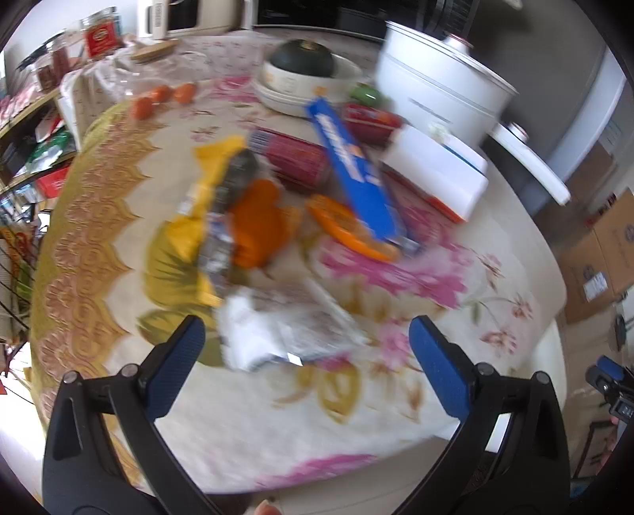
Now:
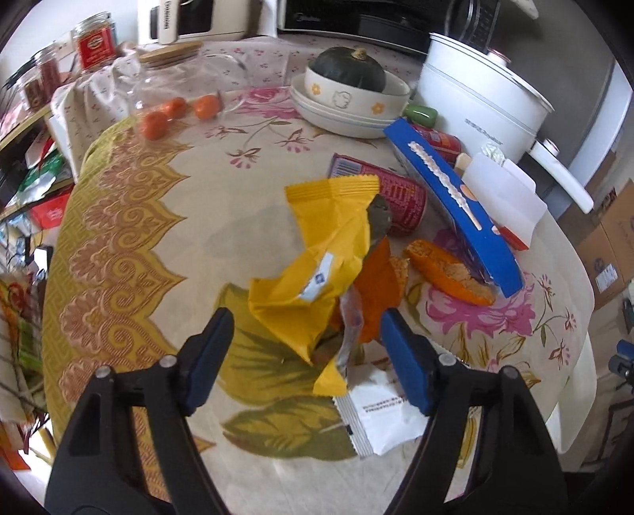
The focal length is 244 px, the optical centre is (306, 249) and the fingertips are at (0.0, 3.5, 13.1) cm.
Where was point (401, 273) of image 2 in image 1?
[289, 219]
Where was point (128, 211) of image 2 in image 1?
[113, 173]
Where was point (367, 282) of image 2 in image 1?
[244, 218]
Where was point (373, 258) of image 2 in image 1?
[251, 199]
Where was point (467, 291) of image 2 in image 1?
[365, 245]
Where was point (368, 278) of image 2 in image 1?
[245, 215]
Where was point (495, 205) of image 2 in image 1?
[425, 175]
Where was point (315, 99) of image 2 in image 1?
[267, 85]
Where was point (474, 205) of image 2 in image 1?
[359, 162]
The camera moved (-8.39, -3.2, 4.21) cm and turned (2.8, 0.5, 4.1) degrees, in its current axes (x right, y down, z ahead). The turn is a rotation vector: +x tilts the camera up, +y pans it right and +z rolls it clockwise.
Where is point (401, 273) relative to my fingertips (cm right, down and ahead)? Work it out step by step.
Match in image 1: (289, 219)
Lens distortion: small
Corrected for the turn = (289, 219) rotated by (-2.8, -0.5, -4.1) degrees = (285, 232)
Parallax in x = 285 - 401 = -116 px
Pixels from centre = 285 - 306 = -21 px
Depth = (focal length · move right - pixels from centre · move ahead) / parallax = (244 · (-8.39) - (-21) · 4.21) / (-116) = (-2047.16 - (-88.41)) / (-116) = -1958.75 / (-116) = 16.9 cm
Right of the camera ≈ 7.0 cm
Down from the camera ≈ 1.8 cm
Offset = (right, down, depth) - fingertips = (7.0, 1.8, 16.9) - (0.0, 3.5, 13.1) = (7.0, -1.7, 3.8) cm
Between the fingers? no
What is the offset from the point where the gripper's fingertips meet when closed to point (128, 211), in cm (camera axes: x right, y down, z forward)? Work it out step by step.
Match in image 1: (113, 173)
Lens distortion: too large to triangulate
Depth by eye ≈ 19.3 cm
Right of the camera ≈ -17.6 cm
Down from the camera ≈ -3.8 cm
Offset = (right, down, depth) - fingertips = (-17.6, -3.8, 19.3) - (0.0, 3.5, 13.1) = (-17.6, -7.3, 6.2) cm
Between the fingers? no
